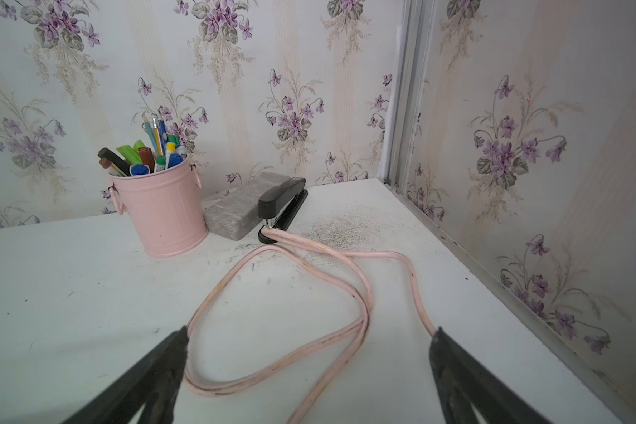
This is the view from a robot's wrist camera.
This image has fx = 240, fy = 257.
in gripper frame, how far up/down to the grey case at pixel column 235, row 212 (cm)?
The gripper's vertical error to the grey case at pixel column 235, row 212, expressed in its own frame, is 7.8 centimeters down.
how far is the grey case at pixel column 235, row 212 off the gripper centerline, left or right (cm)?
It comes to 10.6 centimeters to the left.
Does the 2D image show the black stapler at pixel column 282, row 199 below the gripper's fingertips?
No.
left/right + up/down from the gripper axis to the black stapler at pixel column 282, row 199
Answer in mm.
The gripper should go 35 millimeters to the left and 60 millimeters down.
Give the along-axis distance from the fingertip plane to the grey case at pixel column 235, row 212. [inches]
Looks like 10.1 inches.
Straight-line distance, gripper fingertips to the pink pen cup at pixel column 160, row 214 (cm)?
28.7 centimeters.
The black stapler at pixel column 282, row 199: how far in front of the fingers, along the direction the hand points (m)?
Around 0.260 meters forward.
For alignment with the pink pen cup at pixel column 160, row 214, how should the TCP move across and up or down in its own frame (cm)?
Aligning the claw with the pink pen cup at pixel column 160, row 214 in the end effector's frame takes 18.7 centimeters to the left and 5.7 centimeters down.
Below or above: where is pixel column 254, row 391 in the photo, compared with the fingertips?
In the photo, pixel column 254, row 391 is below the fingertips.
